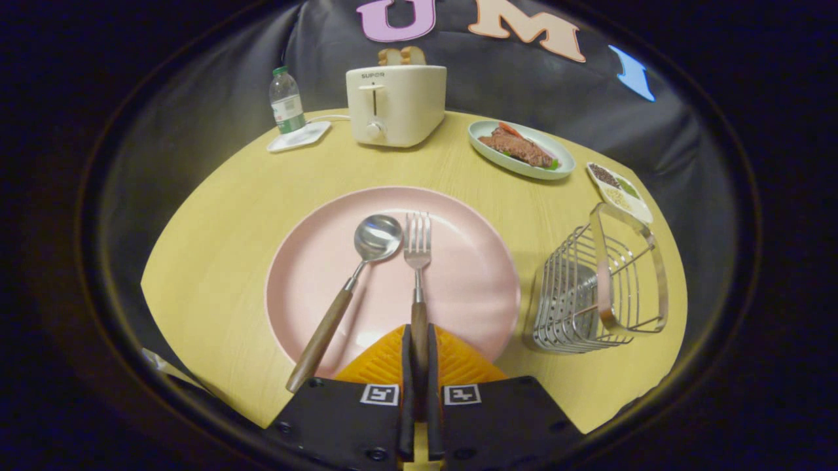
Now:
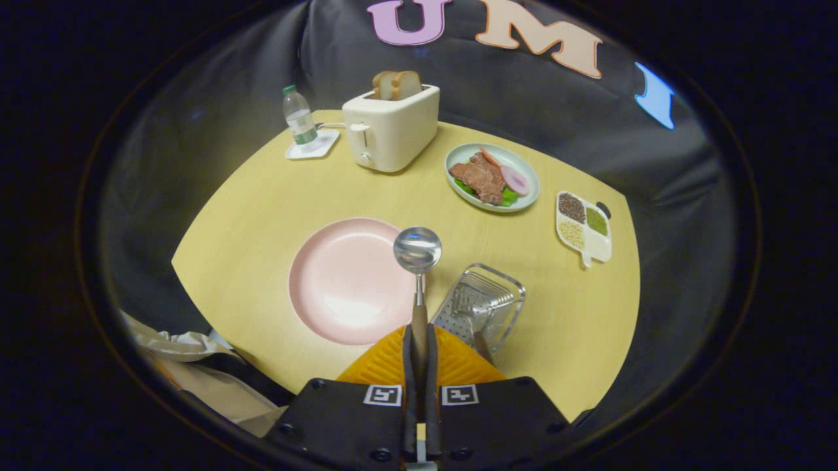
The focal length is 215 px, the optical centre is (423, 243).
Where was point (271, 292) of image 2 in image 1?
[247, 317]
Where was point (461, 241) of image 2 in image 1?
[520, 210]
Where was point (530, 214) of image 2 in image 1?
[573, 182]
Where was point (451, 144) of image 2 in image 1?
[465, 123]
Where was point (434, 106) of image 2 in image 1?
[443, 83]
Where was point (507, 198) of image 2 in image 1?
[552, 163]
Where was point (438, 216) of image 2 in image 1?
[482, 188]
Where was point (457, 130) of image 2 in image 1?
[463, 116]
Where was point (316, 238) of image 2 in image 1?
[313, 221]
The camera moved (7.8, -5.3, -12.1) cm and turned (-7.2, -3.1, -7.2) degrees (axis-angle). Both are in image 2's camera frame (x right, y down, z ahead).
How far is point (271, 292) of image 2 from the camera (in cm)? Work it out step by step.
Match in image 1: (247, 317)
Lens distortion: too large to triangulate
Depth by eye ≈ 29.9 cm
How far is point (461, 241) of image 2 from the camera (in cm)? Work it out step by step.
Match in image 1: (520, 210)
Lens distortion: too large to triangulate
Depth by eye ≈ 35.1 cm
